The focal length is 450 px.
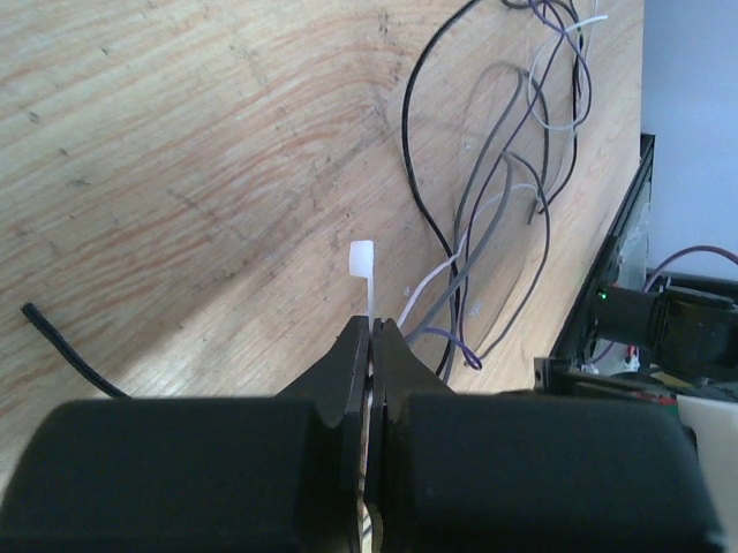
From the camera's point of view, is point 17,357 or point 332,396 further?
point 17,357

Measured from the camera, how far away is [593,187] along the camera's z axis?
1.548 feet

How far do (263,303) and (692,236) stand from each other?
0.82 metres

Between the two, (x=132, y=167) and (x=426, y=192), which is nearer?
(x=132, y=167)

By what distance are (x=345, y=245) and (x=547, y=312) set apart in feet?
0.97

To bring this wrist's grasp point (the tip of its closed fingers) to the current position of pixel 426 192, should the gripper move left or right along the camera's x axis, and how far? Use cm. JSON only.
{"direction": "right", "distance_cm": 3.6}

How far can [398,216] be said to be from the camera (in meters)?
0.22

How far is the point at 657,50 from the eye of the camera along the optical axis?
0.58m

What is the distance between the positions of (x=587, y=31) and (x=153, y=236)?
0.40 meters

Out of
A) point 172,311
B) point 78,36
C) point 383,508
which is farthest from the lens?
point 172,311

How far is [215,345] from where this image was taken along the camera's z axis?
153 millimetres

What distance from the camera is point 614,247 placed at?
55.0 cm

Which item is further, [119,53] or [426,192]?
[426,192]

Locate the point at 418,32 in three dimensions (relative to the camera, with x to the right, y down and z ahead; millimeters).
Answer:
(22, -113, 206)

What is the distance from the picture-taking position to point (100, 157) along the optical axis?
4.58 inches

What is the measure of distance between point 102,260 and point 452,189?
184 millimetres

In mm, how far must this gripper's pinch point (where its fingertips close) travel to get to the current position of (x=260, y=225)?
49

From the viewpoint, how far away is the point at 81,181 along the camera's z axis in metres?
0.11

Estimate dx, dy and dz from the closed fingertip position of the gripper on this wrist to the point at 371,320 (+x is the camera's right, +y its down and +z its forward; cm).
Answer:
(0.7, -0.5, -1.2)

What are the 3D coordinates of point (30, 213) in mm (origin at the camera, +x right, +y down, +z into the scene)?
(-81, -15, 107)

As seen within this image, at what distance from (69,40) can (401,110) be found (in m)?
0.13

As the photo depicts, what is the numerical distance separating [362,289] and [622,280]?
0.55 m

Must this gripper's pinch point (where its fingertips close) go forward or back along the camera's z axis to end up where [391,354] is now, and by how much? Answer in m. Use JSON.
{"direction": "back", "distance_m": 0.044}

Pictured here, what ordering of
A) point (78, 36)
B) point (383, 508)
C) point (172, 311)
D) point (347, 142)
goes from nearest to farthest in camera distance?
point (383, 508) < point (78, 36) < point (172, 311) < point (347, 142)

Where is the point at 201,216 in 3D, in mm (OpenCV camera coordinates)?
(-53, -19, 141)

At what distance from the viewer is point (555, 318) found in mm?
447

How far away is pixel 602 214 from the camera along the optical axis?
52.2 centimetres
